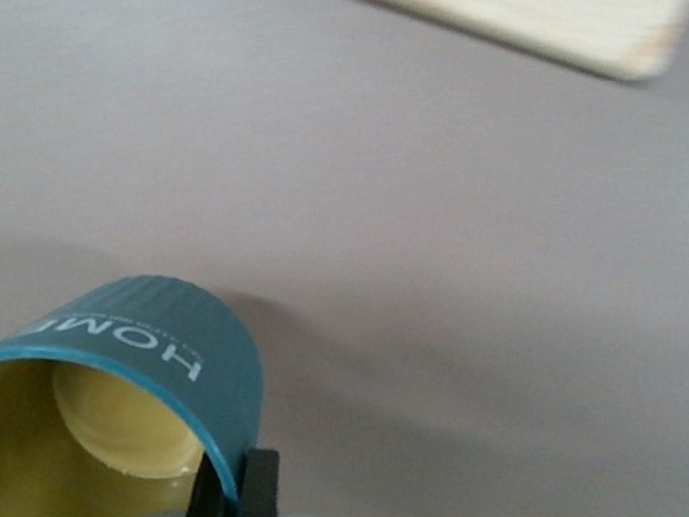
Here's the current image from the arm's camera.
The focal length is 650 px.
> Compute the depth of the spot at (568, 437) in camera coordinates. Give it in cm. A rough figure will do. Number only.
30
> Give the depth of the tape near (387, 389) relative to the camera. Give it in cm. A rough figure will do. Number only.
Not in frame
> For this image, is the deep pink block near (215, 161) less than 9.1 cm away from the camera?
Not in this picture
